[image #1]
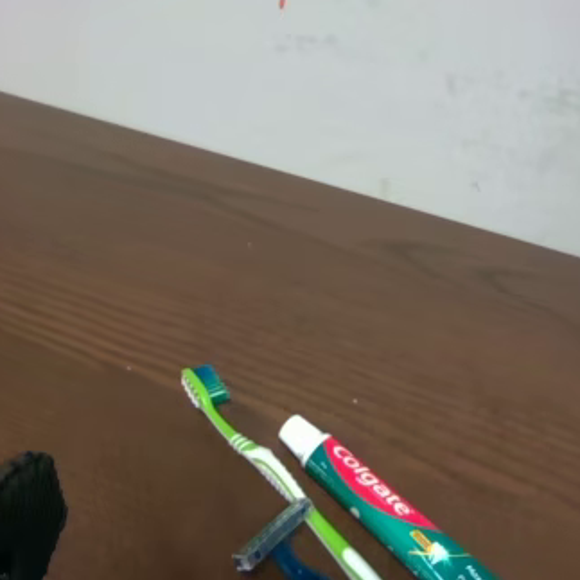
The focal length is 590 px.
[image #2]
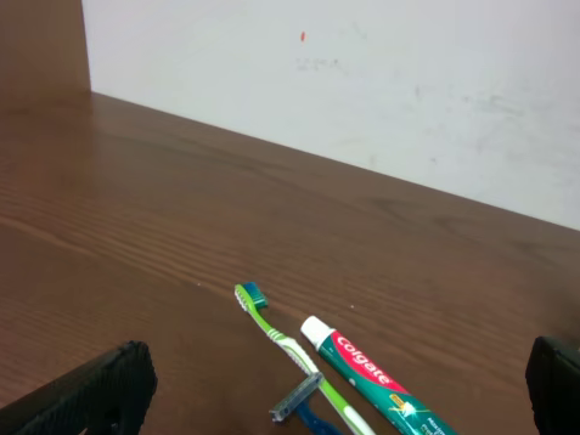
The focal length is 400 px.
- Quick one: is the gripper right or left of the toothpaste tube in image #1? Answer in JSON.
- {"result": "left"}
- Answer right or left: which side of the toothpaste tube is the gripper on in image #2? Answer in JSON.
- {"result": "left"}
